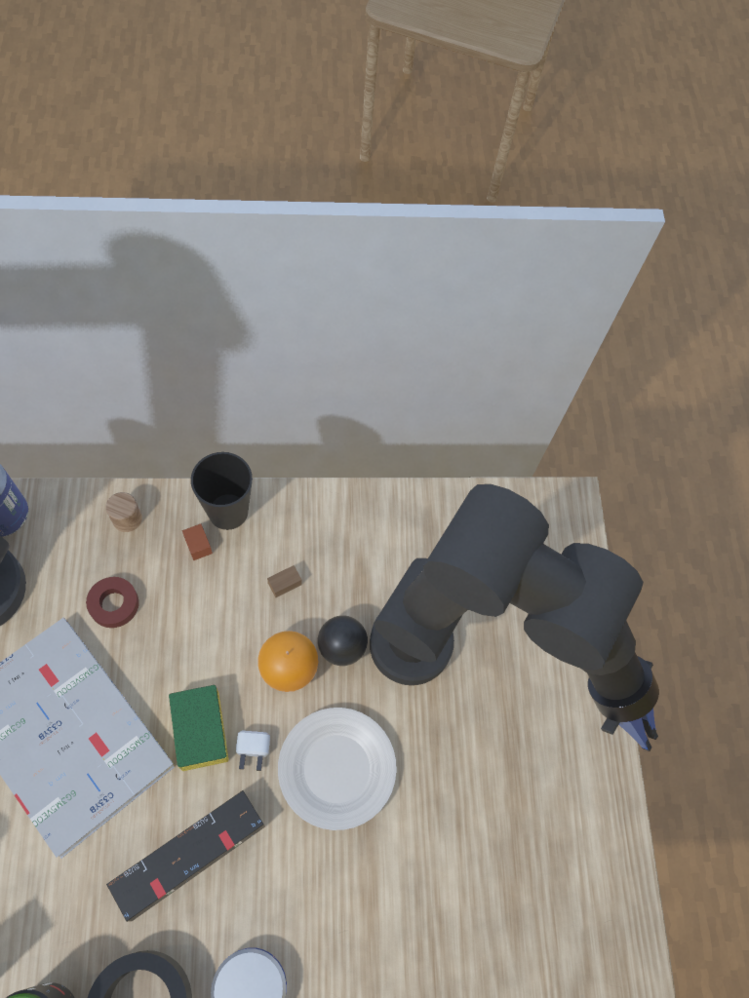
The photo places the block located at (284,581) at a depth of 123.0 cm.
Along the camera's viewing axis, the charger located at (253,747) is 113.4 cm out.
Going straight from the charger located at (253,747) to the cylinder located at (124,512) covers 36.4 cm.
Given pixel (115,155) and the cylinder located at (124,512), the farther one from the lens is pixel (115,155).
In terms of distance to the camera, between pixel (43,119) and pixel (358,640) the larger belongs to pixel (43,119).
